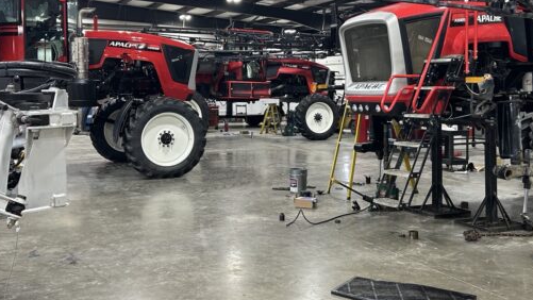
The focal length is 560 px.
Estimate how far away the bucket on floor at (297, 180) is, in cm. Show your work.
Endpoints: (298, 167), (298, 194)
True size: about 29.3 cm
Size in the image = 194 - 167 = 27 px
Distance from the camera = focal length * true size / size in the image = 560 * 29.3 / 27 = 607.7 cm
